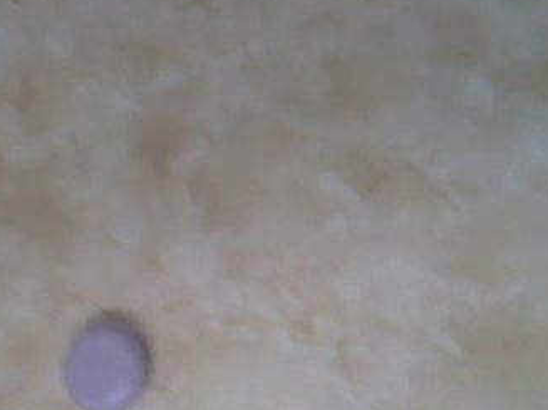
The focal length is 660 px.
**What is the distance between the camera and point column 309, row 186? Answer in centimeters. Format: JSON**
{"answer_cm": 36.4}

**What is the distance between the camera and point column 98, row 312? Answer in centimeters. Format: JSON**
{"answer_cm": 37.5}

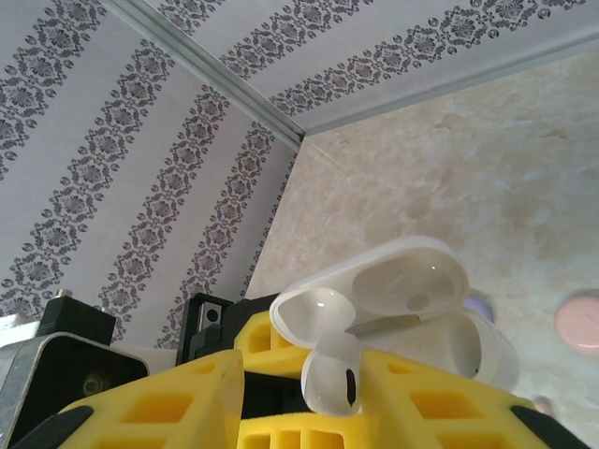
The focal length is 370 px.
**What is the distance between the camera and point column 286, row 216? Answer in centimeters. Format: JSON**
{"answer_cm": 75.3}

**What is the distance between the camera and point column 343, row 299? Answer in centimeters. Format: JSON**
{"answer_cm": 10.4}

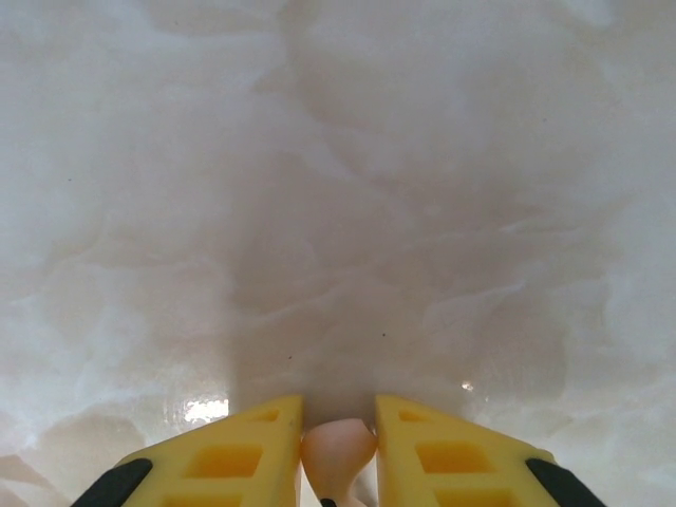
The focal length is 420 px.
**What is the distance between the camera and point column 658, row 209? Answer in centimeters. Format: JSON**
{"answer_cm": 8.0}

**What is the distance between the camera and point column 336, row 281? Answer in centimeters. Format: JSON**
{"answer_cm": 8.5}

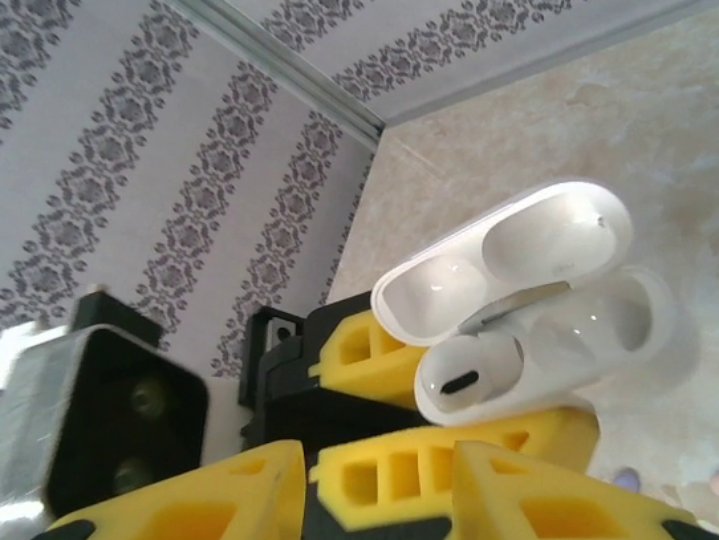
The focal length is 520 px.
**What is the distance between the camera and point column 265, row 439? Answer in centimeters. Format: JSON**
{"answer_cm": 14.9}

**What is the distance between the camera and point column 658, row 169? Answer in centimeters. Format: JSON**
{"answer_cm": 44.1}

